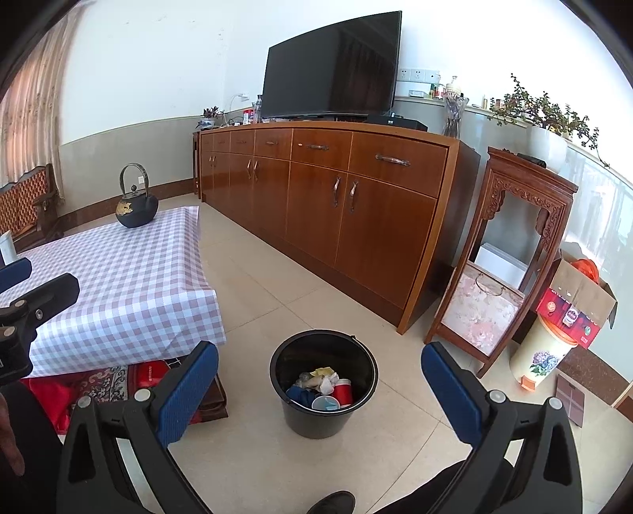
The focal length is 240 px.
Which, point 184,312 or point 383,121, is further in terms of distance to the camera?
point 383,121

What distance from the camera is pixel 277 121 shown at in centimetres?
144.6

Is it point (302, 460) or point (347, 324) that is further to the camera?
point (347, 324)

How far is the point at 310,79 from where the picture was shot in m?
1.14

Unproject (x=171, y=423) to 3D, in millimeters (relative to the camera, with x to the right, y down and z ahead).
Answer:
(-52, 53, 61)

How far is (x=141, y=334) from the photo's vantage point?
1.064ft

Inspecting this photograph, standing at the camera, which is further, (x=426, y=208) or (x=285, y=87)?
(x=285, y=87)

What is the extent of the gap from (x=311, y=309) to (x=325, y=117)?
1.08m

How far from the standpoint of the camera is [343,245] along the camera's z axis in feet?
3.44

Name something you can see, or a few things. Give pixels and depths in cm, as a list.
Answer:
- tiled floor (253, 277): 121.2 cm
- collected trash (325, 390): 55.7 cm

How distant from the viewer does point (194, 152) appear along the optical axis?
2.28 m

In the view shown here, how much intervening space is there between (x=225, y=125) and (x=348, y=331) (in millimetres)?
2257

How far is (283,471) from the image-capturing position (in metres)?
0.47

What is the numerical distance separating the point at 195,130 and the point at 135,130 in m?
0.74

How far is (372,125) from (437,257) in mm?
544

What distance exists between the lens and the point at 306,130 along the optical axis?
98.0 centimetres

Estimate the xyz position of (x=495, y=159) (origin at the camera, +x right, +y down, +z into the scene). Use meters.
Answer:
(0.516, -0.330, 0.514)

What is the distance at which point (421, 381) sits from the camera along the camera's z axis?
0.75m
